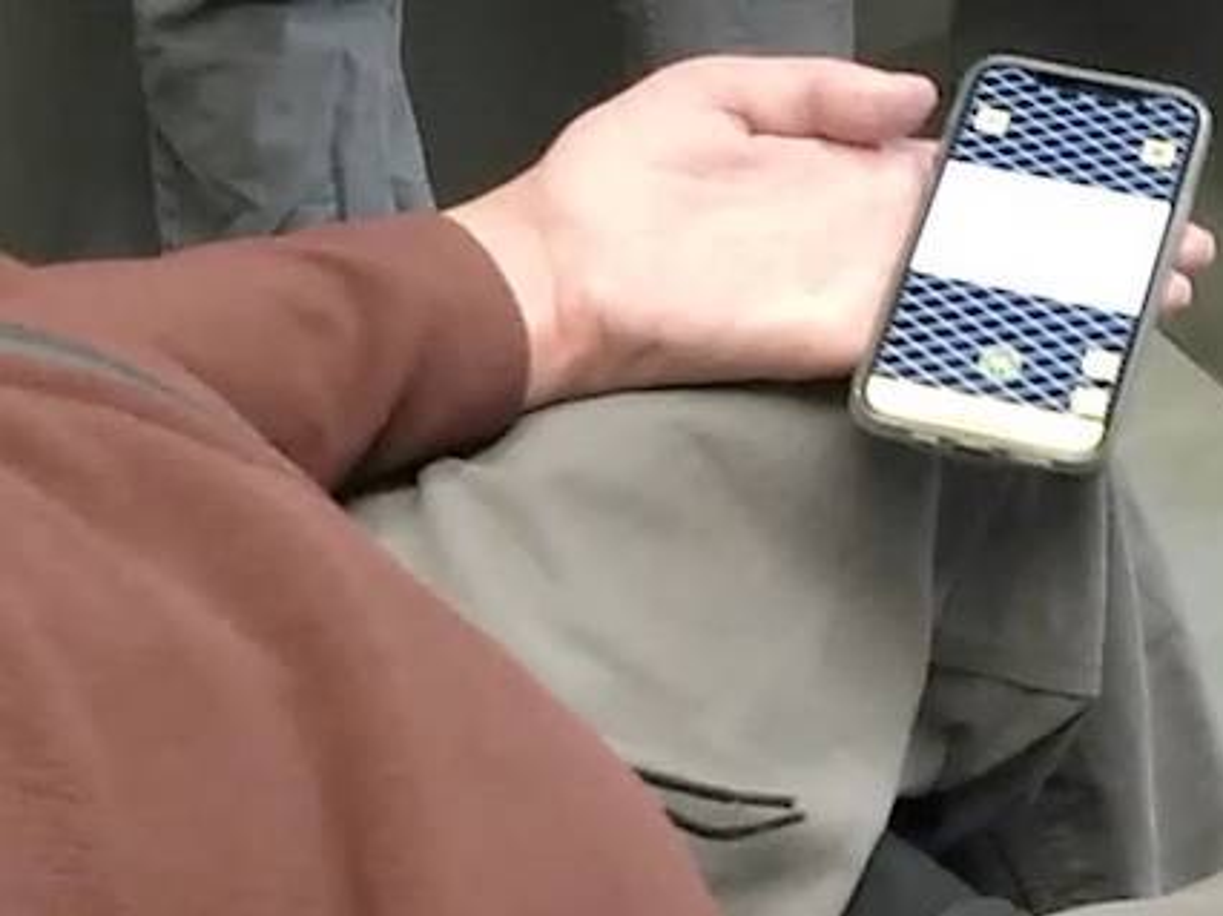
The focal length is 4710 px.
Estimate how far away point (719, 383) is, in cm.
154.3
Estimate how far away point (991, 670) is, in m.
1.58
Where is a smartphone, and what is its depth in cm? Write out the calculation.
Location: (1034, 262)
Opposite edges: (954, 446), (1121, 78)
Apparent size = √((1121 − 954)² + (446 − 78)²) = 404 px
Actual size ≈ 13.5 cm
Distance = focal length × actual size ÷ apparent size = 4710 × 13.5 ÷ 404 = 157.4 cm
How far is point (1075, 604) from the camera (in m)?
1.57
